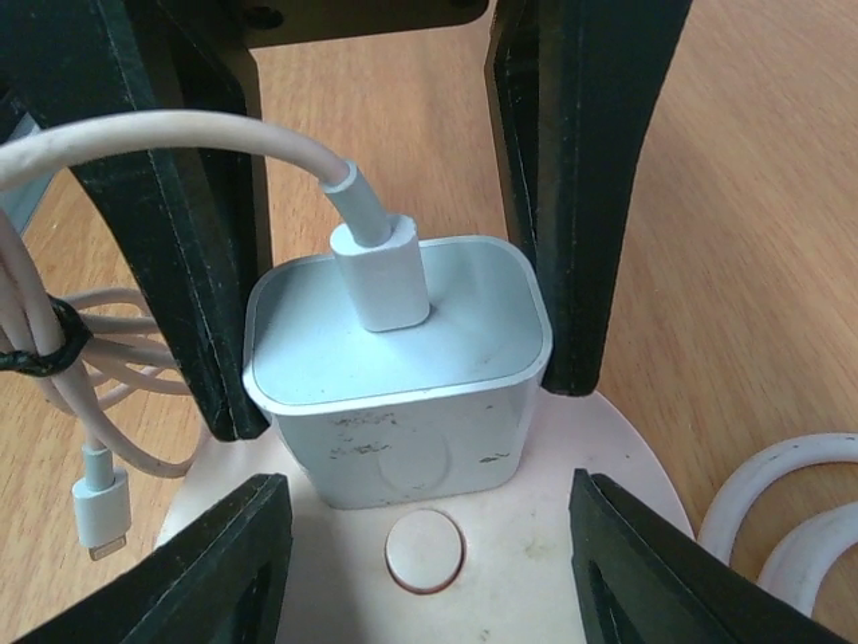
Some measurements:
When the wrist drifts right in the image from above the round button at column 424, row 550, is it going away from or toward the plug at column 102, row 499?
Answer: away from
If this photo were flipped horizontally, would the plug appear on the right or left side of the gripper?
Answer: right
